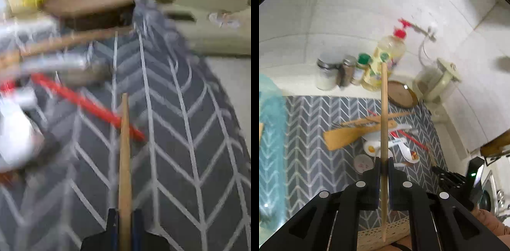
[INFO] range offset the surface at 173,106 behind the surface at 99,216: 5cm.
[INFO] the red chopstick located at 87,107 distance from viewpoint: 18cm.
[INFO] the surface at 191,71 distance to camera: 20cm.
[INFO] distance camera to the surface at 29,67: 21cm.
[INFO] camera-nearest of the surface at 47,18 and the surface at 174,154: The surface at 174,154.
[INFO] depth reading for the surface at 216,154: 15cm.
